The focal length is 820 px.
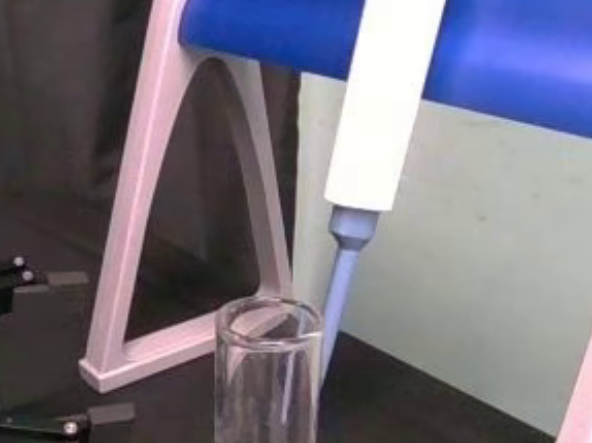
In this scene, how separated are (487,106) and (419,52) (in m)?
0.03

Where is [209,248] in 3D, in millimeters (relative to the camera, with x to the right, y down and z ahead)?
(-103, 32, 956)

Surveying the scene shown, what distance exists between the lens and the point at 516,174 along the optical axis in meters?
0.79

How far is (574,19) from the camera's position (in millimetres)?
295

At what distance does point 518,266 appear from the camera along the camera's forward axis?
0.81 metres

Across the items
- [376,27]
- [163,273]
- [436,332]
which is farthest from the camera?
[436,332]

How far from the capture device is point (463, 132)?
81.1cm

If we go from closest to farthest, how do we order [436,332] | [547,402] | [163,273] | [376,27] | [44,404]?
[376,27], [44,404], [163,273], [547,402], [436,332]

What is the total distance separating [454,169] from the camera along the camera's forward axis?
0.83 meters

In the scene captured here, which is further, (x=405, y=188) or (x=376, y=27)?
(x=405, y=188)

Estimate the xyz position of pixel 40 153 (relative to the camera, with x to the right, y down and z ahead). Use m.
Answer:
(-0.248, -0.066, 0.765)

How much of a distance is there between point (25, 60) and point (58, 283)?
423mm

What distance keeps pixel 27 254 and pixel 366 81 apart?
41.5 centimetres

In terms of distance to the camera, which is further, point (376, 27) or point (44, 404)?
point (44, 404)

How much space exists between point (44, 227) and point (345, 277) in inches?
16.42

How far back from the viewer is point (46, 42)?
726 millimetres

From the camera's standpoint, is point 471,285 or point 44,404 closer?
point 44,404

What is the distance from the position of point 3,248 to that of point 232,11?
1.114ft

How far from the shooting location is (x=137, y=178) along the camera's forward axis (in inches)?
18.65

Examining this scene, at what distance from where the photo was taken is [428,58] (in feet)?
1.06

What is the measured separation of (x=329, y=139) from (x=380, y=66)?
641 millimetres

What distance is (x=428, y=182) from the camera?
853 mm

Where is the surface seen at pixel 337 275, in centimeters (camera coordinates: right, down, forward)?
(1.7, 2.3, 34.9)
